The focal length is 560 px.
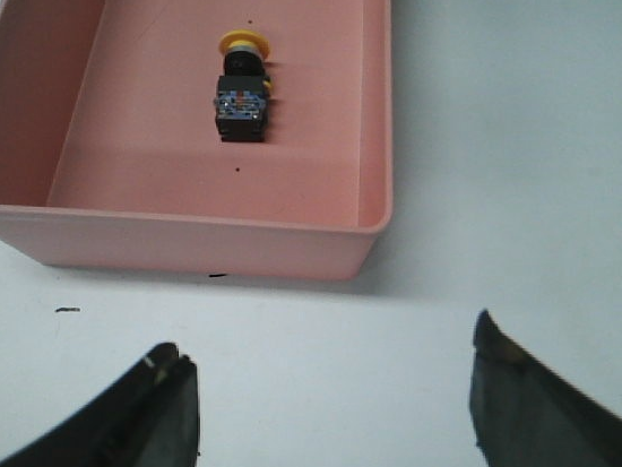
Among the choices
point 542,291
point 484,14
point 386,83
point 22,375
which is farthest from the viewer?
point 484,14

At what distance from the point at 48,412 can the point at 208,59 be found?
0.281m

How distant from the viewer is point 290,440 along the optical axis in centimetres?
33.6

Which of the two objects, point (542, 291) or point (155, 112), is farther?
point (155, 112)

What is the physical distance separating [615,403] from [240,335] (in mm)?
239

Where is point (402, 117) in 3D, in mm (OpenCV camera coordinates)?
(71, -91, 433)

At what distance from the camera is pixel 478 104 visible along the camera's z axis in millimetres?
441

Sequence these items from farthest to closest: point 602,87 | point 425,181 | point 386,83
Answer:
point 602,87 → point 425,181 → point 386,83

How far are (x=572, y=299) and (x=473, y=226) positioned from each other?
0.081m

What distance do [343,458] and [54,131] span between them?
295mm

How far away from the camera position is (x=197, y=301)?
0.372 metres

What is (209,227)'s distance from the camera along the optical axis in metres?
0.288

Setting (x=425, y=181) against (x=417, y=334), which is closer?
(x=417, y=334)

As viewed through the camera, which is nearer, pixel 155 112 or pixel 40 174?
pixel 40 174

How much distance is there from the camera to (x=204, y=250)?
327 millimetres

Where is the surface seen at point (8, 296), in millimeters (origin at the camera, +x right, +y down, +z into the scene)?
(-197, 41, 370)

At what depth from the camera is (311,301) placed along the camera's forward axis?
0.373m

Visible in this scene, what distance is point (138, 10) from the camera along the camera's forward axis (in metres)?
0.468

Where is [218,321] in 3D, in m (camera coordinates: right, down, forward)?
(-0.060, 0.058, 0.367)

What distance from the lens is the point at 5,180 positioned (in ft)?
1.138

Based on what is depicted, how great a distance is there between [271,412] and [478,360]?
255 mm

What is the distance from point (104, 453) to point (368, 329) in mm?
298

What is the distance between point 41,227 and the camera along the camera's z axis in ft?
0.992
